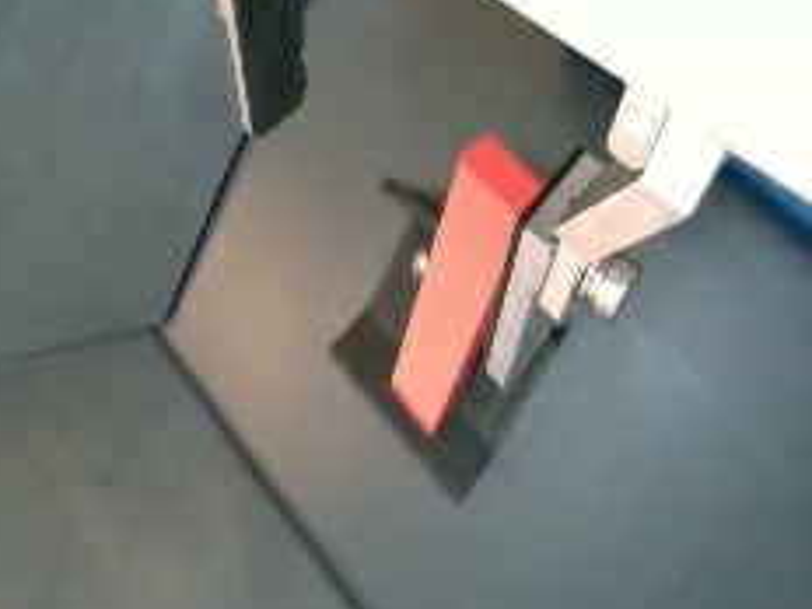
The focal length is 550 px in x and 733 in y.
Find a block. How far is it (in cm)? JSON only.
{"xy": [491, 190], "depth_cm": 25.7}
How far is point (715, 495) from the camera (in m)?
0.318
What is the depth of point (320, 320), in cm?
43.3
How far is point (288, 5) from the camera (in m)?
0.142
